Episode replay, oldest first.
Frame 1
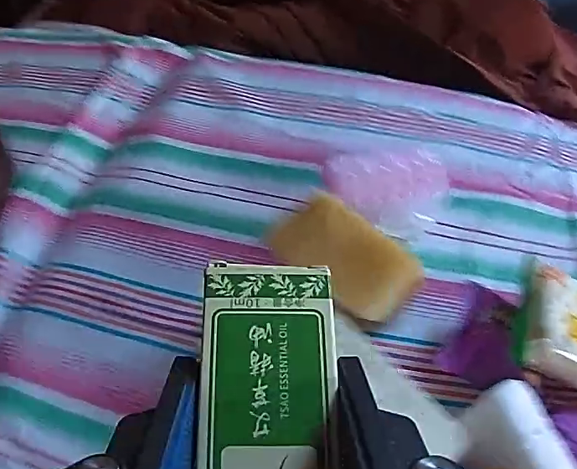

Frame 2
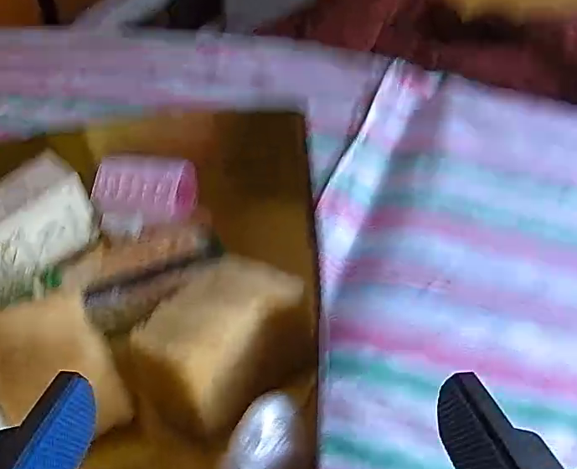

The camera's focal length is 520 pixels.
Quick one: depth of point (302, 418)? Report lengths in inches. 7.7
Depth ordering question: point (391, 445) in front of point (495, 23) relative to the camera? yes
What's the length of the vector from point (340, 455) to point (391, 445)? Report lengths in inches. 1.0
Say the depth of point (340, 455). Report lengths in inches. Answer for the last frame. 8.8
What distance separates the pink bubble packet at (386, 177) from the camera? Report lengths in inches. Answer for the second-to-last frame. 11.0
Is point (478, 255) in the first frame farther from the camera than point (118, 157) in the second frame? no
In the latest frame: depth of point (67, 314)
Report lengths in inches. 8.2
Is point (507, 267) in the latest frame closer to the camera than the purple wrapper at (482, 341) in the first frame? no
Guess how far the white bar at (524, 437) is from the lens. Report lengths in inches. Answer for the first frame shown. 6.5
